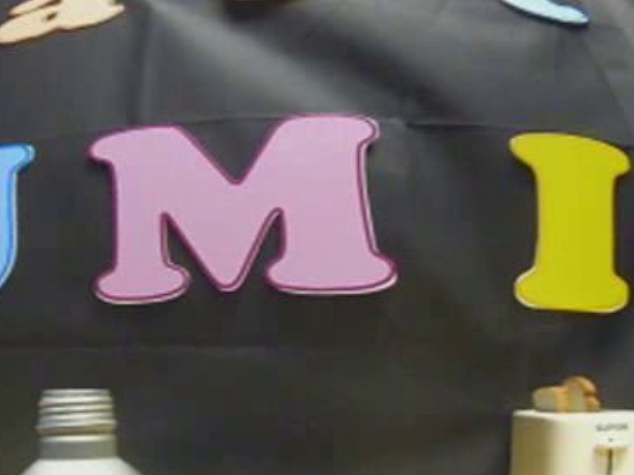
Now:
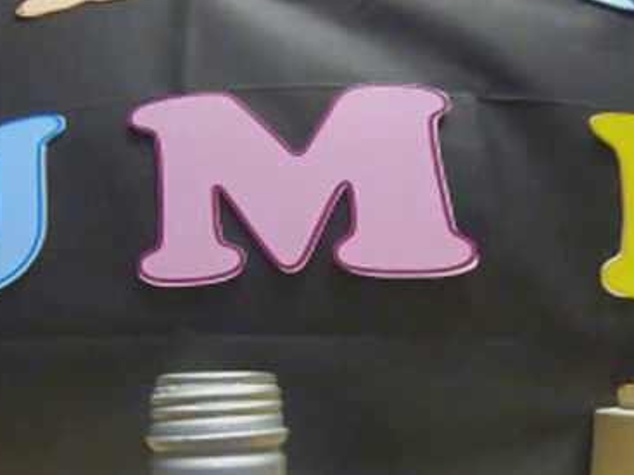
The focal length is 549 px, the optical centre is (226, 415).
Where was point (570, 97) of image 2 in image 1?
[496, 120]
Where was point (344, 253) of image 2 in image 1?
[275, 273]
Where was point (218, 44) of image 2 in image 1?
[173, 73]
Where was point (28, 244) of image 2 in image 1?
[1, 264]
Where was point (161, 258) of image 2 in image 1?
[115, 278]
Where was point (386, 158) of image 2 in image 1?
[315, 185]
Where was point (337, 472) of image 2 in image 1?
[277, 467]
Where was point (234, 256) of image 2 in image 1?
[178, 277]
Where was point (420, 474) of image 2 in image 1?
[351, 469]
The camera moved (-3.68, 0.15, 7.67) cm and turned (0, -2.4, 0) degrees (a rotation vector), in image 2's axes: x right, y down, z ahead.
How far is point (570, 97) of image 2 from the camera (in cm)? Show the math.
Same point in image 1: (496, 120)
Lens distortion: too large to triangulate
Depth by eye ~ 43.2 cm
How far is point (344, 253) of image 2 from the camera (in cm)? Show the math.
Same point in image 1: (275, 273)
Lens distortion: too large to triangulate
Depth by eye ~ 51.6 cm
